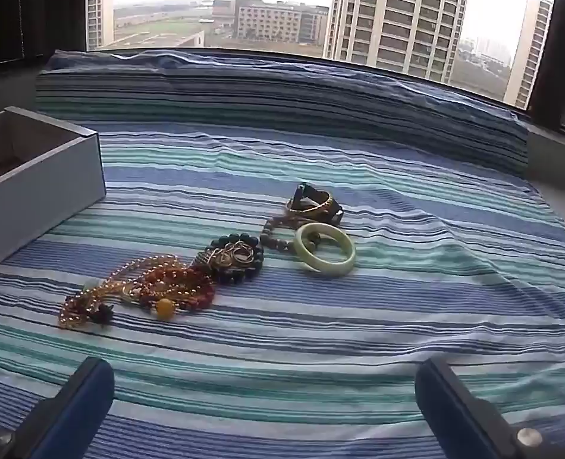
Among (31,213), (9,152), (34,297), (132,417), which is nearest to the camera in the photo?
(132,417)

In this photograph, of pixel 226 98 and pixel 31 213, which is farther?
pixel 226 98

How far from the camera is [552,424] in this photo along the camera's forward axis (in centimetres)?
25.8

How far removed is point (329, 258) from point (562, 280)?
394mm

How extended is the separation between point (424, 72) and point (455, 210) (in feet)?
1.561

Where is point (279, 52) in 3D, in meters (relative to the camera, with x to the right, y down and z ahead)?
(-0.003, -0.441, 0.833)

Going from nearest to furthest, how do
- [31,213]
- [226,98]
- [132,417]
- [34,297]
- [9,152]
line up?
[132,417] → [34,297] → [31,213] → [9,152] → [226,98]

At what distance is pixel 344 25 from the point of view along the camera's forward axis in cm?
79.3

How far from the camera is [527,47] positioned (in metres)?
0.765

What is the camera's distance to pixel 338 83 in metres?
0.714

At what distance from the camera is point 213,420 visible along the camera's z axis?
0.838 ft

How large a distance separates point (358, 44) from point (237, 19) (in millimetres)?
305

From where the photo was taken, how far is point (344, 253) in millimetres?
443

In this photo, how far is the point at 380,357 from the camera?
323 millimetres

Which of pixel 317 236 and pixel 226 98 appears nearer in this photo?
pixel 317 236

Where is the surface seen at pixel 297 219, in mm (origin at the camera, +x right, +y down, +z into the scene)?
(20, -13, 478)

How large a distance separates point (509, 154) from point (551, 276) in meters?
0.411

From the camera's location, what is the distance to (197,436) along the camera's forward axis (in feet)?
0.791

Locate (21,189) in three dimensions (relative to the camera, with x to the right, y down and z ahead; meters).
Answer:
(-0.305, -0.052, 0.348)

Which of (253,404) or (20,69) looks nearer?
(253,404)

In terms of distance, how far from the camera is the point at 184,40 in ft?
2.680

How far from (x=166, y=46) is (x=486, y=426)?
3.203 feet

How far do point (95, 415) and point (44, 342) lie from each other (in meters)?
0.262
